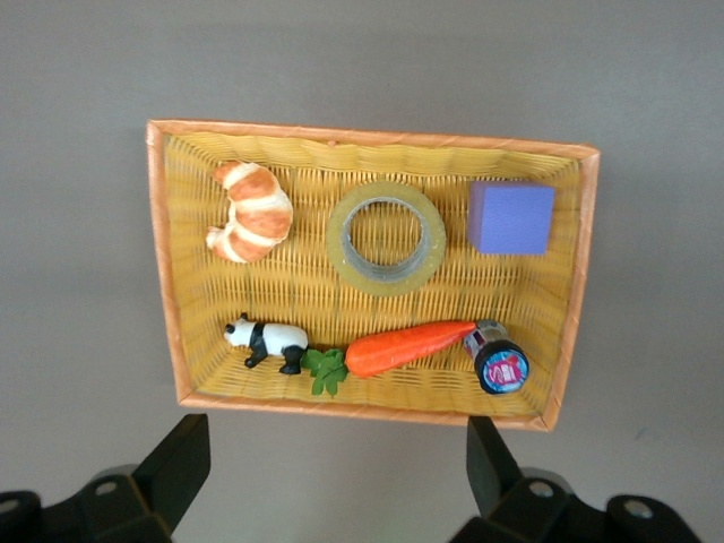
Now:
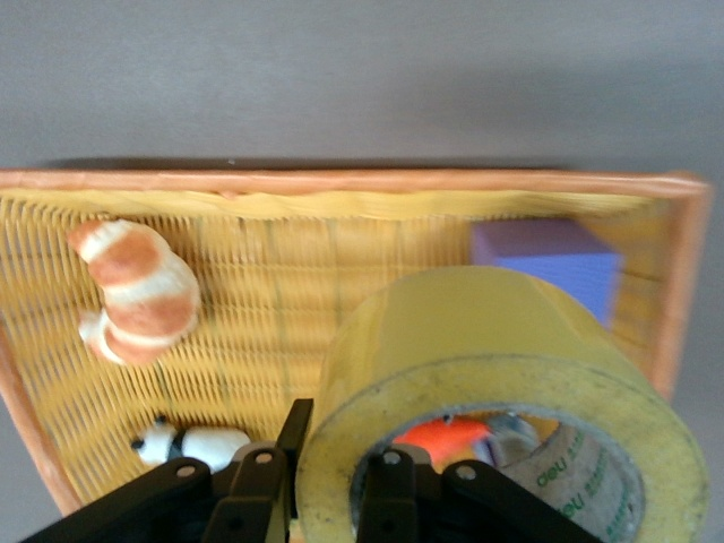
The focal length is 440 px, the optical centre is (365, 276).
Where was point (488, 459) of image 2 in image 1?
[474, 343]
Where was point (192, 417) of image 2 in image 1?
[265, 317]
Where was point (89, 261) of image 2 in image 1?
[230, 185]
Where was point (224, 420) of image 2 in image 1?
[288, 321]
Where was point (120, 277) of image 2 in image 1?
[254, 193]
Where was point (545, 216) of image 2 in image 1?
[514, 178]
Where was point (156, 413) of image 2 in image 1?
[239, 311]
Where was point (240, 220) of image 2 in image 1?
[322, 172]
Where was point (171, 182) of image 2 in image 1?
[302, 132]
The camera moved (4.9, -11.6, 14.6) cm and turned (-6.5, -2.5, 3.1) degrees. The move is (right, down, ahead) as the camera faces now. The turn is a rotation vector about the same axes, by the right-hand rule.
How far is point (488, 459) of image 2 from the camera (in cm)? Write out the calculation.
In image 1: (474, 343)
Lens distortion: small
With the camera's turn undone = (474, 343) rotated by (6.5, 2.5, -3.1) degrees = (496, 287)
Shift in y = 287 − 459 = -172 px
Pixels from centre = 287 − 276 = 11 px
Depth = (focal length × move down − pixels from centre × move ahead) / shift = (440 × (-11.6) − 11 × 14.6) / (-172) = (-5104 − 160.6) / (-172) = -5264.6 / (-172) = 30.6 cm
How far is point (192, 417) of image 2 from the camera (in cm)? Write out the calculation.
In image 1: (265, 317)
Lens distortion: small
With the camera's turn undone = (265, 317) rotated by (6.5, 2.5, -3.1) degrees = (286, 272)
Shift in y = 272 − 417 = -145 px
Pixels from centre = 272 − 276 = -4 px
Depth = (focal length × move down − pixels from centre × move ahead) / shift = (440 × (-11.6) − (-4) × 14.6) / (-145) = (-5104 − (-58.4)) / (-145) = -5045.6 / (-145) = 34.8 cm
